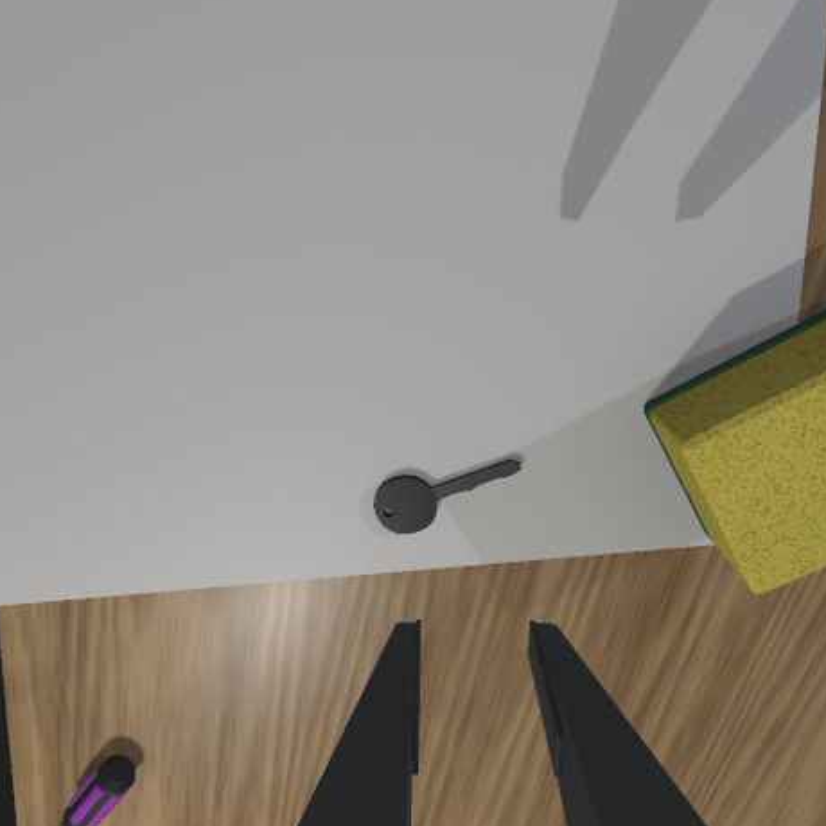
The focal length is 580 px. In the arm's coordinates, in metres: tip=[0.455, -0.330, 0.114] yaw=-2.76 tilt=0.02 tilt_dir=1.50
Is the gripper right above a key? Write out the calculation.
Key: at (424, 498)
Spot straight below the gripper: (460, 473)
Offset right in the image ≈ -0.014 m
Offset up in the image ≈ -0.008 m
Image right, in the arm's axes = (cos(yaw), sin(yaw)) = (cos(-2.76), sin(-2.76)) = (-0.928, -0.372)
Image up, in the arm's axes = (-sin(yaw), cos(yaw)) = (0.372, -0.928)
Move = offset right × image right + offset up × image up = -0.014 × (-0.928, -0.372) + (-0.008) × (0.372, -0.928) = (0.010, 0.013) m
New position = tip + move = (0.455, -0.330) + (0.010, 0.013) = (0.465, -0.317) m
Distance to move = √(0.010² + 0.013²) = 0.016 m
Lined up (within 0.02 m)? 0.016 < 0.02, so yes
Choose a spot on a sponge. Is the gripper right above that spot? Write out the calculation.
Sponge: at (805, 437)
Spot straight below the gripper: (460, 473)
Offset right in the image ≈ 0.097 m
Offset up in the image ≈ 0.031 m
Image right, in the arm's axes = (cos(yaw), sin(yaw)) = (cos(-2.76), sin(-2.76)) = (-0.928, -0.372)
Image up, in the arm's axes = (-sin(yaw), cos(yaw)) = (0.372, -0.928)
Move = offset right × image right + offset up × image up = 0.097 × (-0.928, -0.372) + 0.031 × (0.372, -0.928) = (-0.078, -0.065) m
New position = tip + move = (0.455, -0.330) + (-0.078, -0.065) = (0.377, -0.395) m
Distance to move = √((-0.078)² + (-0.065)²) = 0.102 m
Lined up (within 0.02 m)? 0.102 ≥ 0.02, so no
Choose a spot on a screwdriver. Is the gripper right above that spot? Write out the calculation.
Screwdriver: at (94, 801)
Spot straight below the gripper: (460, 473)
Offset right in the image ≈ -0.163 m
Offset up in the image ≈ -0.157 m
Image right, in the arm's axes = (cos(yaw), sin(yaw)) = (cos(-2.76), sin(-2.76)) = (-0.928, -0.372)
Image up, in the arm's axes = (-sin(yaw), cos(yaw)) = (0.372, -0.928)
Move = offset right × image right + offset up × image up = -0.163 × (-0.928, -0.372) + (-0.157) × (0.372, -0.928) = (0.093, 0.206) m
New position = tip + move = (0.455, -0.330) + (0.093, 0.206) = (0.548, -0.124) m
Distance to move = √(0.093² + 0.206²) = 0.226 m
Lined up (within 0.02 m)? 0.226 ≥ 0.02, so no
